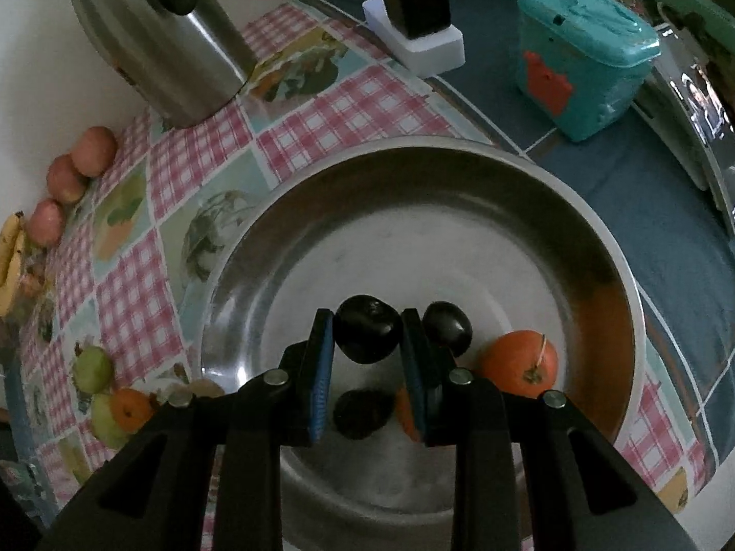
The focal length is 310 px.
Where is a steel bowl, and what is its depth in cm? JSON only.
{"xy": [589, 244], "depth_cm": 12.4}
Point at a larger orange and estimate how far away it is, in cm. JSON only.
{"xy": [518, 362], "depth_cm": 11.4}
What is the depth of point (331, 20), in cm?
29.0
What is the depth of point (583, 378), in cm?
11.8
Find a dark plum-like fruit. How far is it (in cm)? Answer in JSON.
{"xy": [367, 334], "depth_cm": 11.4}
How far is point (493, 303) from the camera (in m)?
0.153
